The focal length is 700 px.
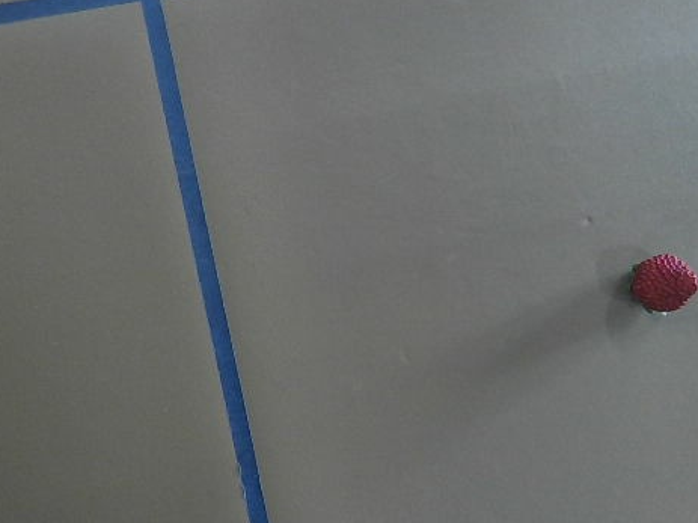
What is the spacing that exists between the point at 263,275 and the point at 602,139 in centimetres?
19.4

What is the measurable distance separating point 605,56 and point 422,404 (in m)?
0.208

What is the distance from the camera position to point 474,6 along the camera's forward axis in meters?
0.366

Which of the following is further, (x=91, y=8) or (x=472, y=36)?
(x=472, y=36)

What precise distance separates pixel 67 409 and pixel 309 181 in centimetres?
16.9

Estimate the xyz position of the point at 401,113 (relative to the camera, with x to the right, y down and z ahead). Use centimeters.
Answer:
(2.7, -7.6, 36.4)

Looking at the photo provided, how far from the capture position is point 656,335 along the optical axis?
0.386 metres

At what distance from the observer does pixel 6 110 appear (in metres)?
0.340

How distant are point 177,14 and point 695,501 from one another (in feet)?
1.247

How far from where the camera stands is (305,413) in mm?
365

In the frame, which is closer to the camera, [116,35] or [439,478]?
[116,35]

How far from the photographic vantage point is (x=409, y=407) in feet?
1.220

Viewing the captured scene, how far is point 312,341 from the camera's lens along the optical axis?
0.364 metres

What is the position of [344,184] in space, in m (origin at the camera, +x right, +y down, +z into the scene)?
(-0.002, -0.040, 0.362)

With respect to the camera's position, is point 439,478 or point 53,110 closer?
point 53,110

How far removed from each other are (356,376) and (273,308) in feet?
0.185

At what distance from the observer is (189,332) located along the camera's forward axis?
1.168 feet

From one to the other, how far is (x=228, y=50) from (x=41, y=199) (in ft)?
0.392

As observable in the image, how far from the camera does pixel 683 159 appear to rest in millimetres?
383

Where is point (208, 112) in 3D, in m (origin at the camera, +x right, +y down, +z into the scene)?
(-0.071, -0.075, 0.352)

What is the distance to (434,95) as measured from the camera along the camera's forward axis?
365 mm
